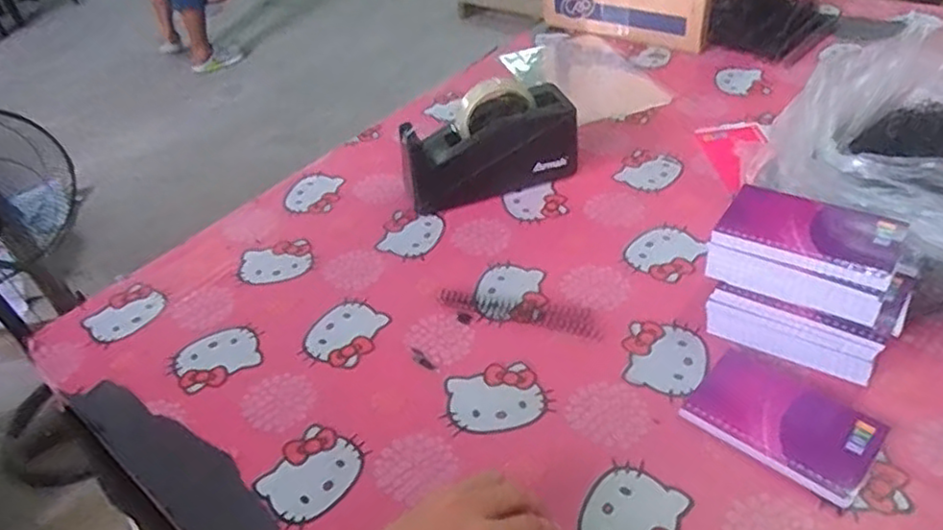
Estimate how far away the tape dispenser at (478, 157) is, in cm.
78.0
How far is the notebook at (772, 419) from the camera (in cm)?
51.9
